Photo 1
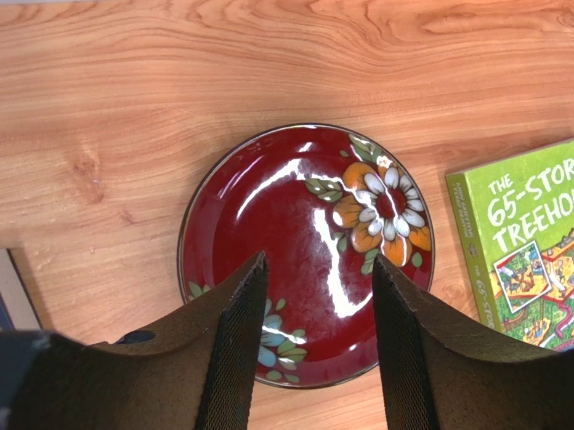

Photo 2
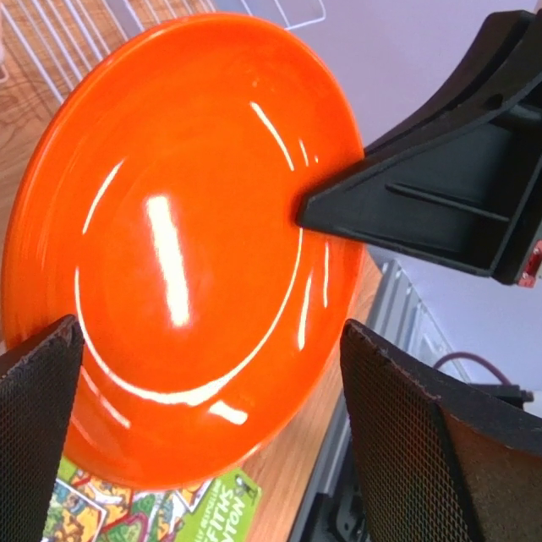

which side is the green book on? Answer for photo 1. right
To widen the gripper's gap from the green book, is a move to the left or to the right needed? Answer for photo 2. right
